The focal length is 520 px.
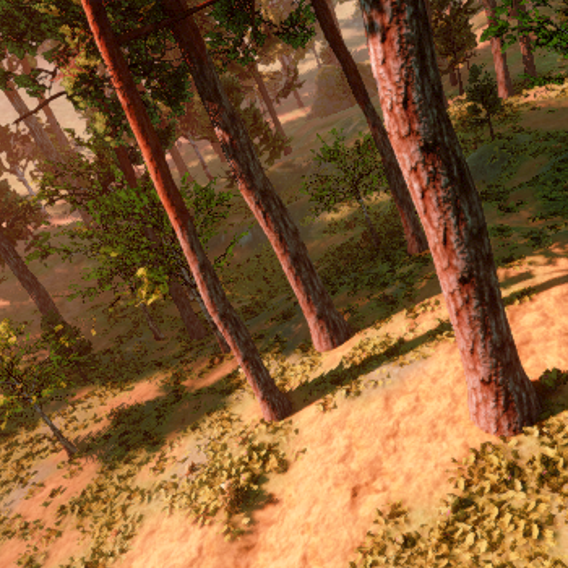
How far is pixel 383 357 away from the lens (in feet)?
48.5

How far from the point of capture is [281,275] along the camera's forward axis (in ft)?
105

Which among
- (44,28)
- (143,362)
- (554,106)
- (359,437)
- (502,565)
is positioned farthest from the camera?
(554,106)

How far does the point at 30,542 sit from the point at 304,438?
8617 mm

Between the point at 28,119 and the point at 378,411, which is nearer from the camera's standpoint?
the point at 378,411

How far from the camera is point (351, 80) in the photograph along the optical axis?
17.9 metres

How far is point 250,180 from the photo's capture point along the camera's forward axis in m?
15.1

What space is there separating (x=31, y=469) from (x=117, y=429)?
3.29 metres

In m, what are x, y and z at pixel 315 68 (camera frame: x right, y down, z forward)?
(5.29, -31.38, 79.73)

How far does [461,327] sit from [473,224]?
218cm

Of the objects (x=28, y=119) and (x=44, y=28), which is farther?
(x=28, y=119)

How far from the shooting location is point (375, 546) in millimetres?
9871

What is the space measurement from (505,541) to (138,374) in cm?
1838

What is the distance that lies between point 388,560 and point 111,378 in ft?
58.2

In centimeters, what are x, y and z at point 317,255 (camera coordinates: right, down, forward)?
(217, -159, 3131)

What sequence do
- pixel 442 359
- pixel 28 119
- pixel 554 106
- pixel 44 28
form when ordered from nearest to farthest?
pixel 442 359, pixel 44 28, pixel 554 106, pixel 28 119

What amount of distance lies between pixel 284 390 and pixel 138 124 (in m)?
8.53

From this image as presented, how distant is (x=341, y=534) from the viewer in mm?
10549

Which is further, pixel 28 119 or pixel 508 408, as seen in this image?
pixel 28 119

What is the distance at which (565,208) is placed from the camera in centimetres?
1819

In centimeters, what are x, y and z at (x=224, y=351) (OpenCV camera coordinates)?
(-234, 290, 2207)

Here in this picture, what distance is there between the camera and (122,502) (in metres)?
15.3

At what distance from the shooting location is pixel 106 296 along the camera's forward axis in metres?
35.1
